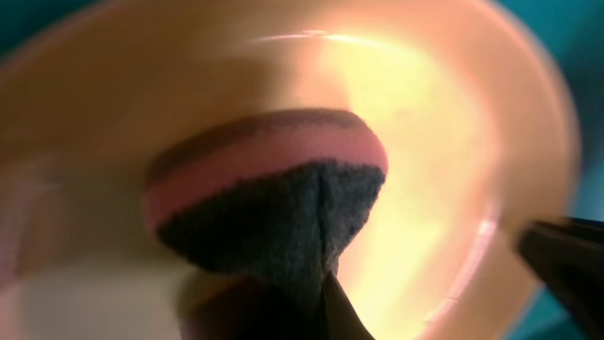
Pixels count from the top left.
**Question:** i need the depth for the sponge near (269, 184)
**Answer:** ~7.1 cm.

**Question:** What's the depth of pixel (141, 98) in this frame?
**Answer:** ~6.6 cm.

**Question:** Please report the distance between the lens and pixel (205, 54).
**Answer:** ~6.7 cm.

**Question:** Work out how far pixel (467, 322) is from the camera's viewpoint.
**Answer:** ~13.8 cm.

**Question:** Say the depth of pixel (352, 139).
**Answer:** ~8.3 cm.

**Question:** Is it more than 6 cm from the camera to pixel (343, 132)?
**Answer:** Yes.

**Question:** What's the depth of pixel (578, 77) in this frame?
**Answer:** ~11.0 cm.

